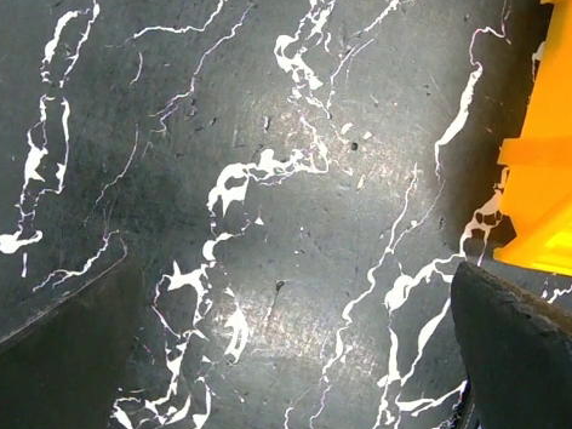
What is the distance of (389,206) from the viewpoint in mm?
276

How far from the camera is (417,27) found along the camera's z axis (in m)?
0.27

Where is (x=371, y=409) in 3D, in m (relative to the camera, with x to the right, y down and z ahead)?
(0.047, 0.106, 0.286)

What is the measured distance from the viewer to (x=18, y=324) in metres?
0.09

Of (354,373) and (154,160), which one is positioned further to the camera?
(354,373)

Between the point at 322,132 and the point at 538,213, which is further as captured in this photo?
the point at 322,132

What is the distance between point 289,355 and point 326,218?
0.07 meters

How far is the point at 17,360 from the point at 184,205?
175 millimetres

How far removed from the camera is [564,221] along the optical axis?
224 mm

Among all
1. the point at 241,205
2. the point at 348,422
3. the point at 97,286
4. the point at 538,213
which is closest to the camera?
the point at 97,286

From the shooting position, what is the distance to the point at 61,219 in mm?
251

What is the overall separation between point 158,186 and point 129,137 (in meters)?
0.03

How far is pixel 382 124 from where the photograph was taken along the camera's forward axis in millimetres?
271

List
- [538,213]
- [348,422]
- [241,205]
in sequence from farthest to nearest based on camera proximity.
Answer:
1. [348,422]
2. [241,205]
3. [538,213]

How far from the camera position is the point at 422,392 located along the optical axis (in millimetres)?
290

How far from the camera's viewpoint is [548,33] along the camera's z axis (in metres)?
0.28

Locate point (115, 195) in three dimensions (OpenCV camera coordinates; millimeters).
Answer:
(-81, -9, 253)

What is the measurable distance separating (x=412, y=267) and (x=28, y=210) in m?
0.19

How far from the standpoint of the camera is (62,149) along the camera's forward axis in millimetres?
248

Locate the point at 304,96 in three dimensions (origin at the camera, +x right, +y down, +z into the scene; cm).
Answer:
(1.0, -5.9, 26.3)

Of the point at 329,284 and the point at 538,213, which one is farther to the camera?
the point at 329,284

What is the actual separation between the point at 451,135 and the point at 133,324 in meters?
0.20

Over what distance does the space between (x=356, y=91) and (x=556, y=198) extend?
0.354 ft
